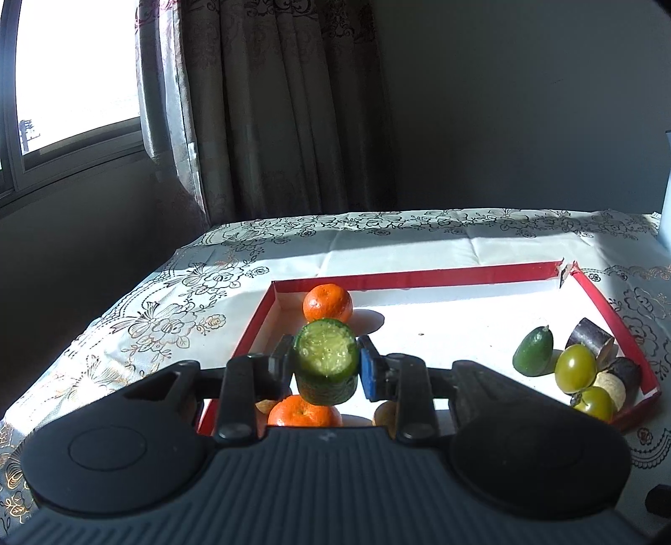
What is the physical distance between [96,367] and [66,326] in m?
0.49

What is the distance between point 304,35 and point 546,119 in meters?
0.92

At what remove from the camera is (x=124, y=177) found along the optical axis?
639 mm

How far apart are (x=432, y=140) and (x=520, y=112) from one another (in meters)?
0.39

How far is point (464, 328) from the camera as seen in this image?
0.26m

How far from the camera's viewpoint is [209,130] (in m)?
0.60

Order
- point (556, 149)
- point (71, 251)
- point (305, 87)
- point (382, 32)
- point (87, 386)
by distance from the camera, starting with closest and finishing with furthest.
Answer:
1. point (87, 386)
2. point (71, 251)
3. point (305, 87)
4. point (556, 149)
5. point (382, 32)

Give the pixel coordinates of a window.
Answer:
(76, 76)

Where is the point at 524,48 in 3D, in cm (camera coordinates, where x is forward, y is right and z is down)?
(79.0, 75.1, -83.5)

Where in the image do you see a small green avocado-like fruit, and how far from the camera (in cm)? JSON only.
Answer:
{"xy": [534, 351], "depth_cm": 18.9}

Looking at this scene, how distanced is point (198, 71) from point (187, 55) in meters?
0.05

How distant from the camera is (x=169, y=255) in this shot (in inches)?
28.31

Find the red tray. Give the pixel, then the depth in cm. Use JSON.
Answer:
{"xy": [420, 277], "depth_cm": 29.7}

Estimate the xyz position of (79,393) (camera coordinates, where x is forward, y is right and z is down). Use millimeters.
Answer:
(226, -256, 130)

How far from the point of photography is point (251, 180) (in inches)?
26.89

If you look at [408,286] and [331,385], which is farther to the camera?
[408,286]

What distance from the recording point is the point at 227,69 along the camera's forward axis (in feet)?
1.92

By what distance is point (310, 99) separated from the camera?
806 mm

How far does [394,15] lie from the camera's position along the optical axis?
0.95 meters

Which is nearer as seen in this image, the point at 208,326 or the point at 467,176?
the point at 208,326
